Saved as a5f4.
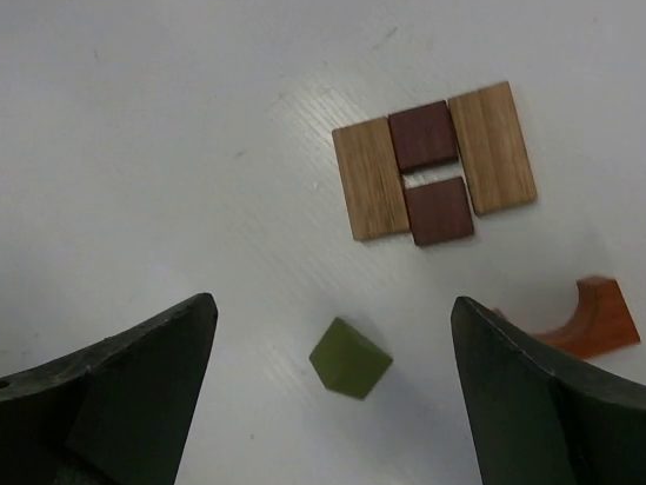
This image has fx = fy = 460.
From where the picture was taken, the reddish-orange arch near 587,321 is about 0.20m away.
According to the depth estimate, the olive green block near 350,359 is 0.24m from the camera.
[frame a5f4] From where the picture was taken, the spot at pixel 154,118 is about 0.28m away.
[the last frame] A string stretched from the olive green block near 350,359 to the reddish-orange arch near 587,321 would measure 0.11m.
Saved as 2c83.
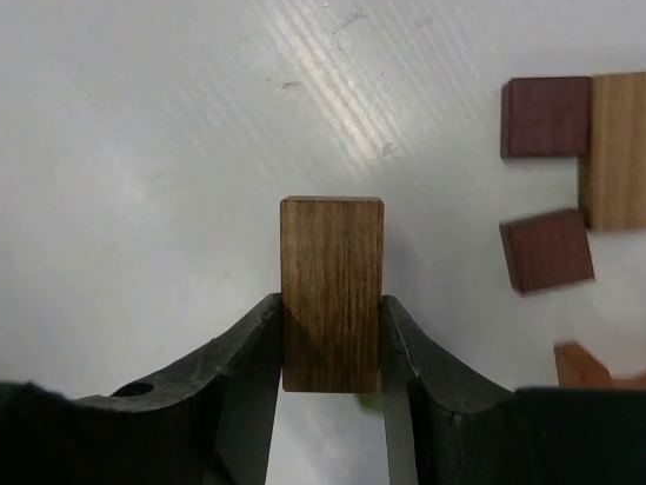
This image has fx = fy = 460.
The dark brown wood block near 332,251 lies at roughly 0.14m from the camera.
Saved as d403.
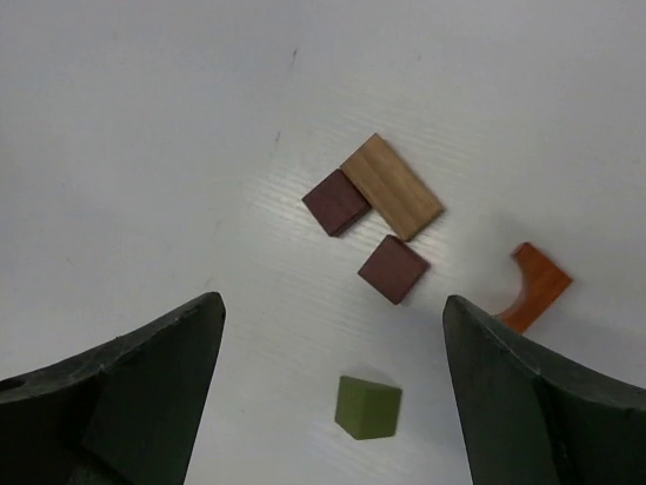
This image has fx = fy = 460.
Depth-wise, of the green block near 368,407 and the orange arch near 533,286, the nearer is the orange arch.
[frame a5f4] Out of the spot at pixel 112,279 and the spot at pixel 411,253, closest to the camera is the spot at pixel 411,253.
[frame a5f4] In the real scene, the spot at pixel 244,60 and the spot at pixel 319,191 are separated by 0.09m, point to point.
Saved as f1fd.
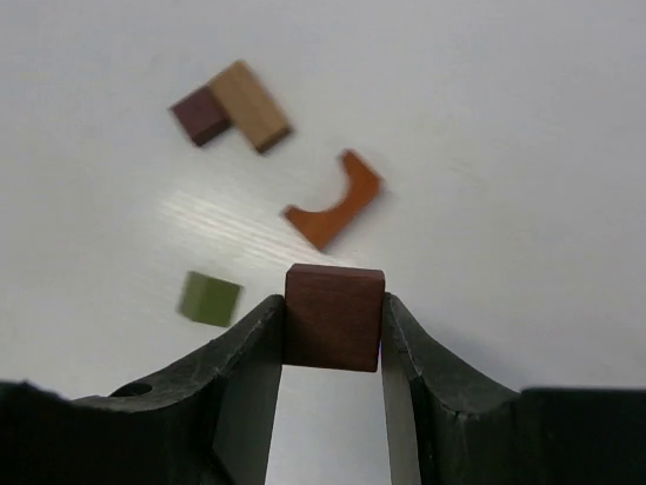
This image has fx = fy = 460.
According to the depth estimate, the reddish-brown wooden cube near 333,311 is 0.14m from the camera.
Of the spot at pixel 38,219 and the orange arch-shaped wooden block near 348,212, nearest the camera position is the orange arch-shaped wooden block near 348,212.
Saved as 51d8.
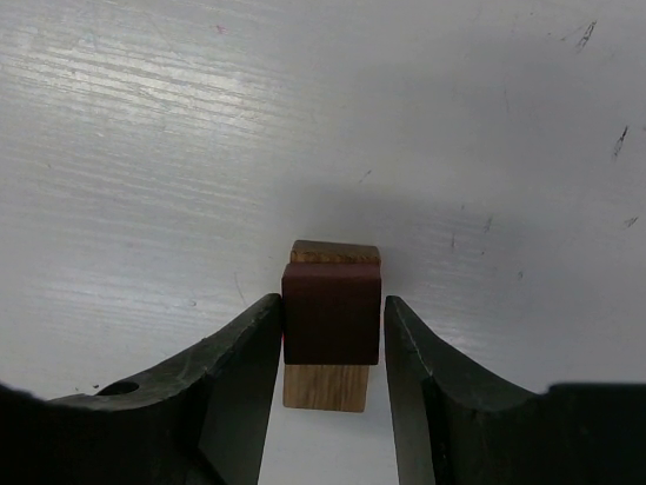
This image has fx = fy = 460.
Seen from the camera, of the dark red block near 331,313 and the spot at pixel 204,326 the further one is the spot at pixel 204,326.
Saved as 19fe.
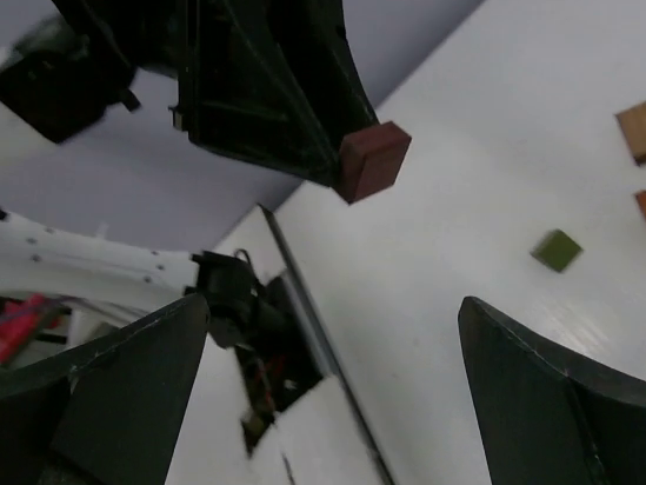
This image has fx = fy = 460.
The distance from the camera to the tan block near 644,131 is 0.39m.
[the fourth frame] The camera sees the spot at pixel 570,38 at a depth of 0.31m.
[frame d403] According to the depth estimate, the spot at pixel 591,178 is 0.24m from the camera.
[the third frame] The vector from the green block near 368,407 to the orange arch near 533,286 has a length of 0.11m.
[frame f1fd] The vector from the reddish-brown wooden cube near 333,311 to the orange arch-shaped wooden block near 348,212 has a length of 0.14m.
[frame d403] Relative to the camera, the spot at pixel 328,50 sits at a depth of 0.29m.
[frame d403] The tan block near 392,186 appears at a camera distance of 0.26m.
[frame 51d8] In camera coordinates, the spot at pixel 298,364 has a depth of 0.15m.
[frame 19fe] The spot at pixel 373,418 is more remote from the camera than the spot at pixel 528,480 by 0.36m.
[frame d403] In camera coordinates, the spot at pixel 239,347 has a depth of 0.30m.
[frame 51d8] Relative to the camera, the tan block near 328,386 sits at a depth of 0.16m.
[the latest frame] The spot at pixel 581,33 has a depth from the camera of 0.52m.
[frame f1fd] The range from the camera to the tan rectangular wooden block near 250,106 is 0.31m.
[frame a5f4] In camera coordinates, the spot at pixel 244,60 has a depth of 0.27m.
